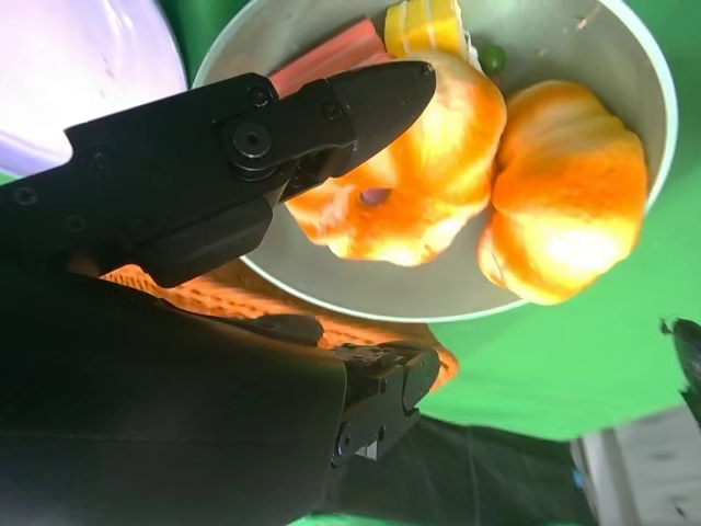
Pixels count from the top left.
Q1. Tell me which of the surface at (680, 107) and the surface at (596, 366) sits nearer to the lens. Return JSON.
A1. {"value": "surface at (680, 107)"}

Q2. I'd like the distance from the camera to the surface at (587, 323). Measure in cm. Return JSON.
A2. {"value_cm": 40.7}

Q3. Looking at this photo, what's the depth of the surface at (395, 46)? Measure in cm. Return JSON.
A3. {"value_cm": 18.6}

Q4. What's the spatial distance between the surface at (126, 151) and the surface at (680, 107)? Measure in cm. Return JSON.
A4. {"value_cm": 28.2}

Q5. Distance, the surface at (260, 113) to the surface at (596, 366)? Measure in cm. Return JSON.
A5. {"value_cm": 49.7}

